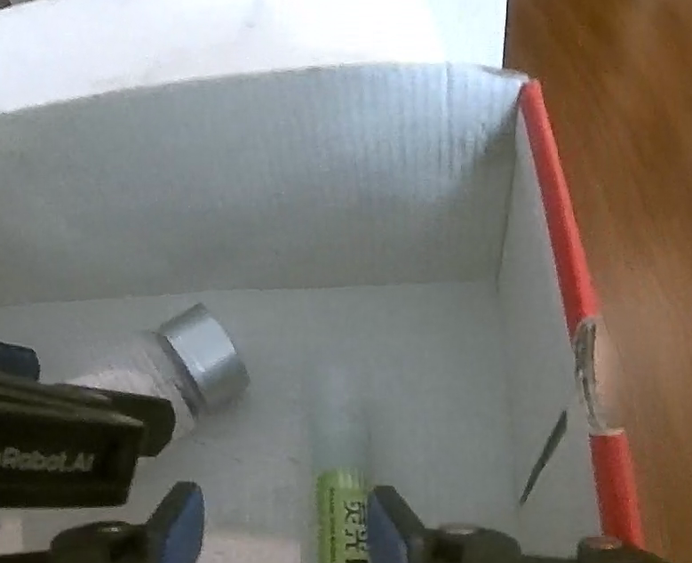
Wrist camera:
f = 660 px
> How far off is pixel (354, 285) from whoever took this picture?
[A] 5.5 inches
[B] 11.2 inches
B
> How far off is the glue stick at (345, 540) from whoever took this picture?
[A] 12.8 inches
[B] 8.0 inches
B
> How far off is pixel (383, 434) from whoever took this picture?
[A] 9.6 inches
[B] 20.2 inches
A
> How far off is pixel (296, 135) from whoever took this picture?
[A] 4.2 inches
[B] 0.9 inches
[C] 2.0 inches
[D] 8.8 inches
D
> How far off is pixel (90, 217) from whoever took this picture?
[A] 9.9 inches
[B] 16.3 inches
A
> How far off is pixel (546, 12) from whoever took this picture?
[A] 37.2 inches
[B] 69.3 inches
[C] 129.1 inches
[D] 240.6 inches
B
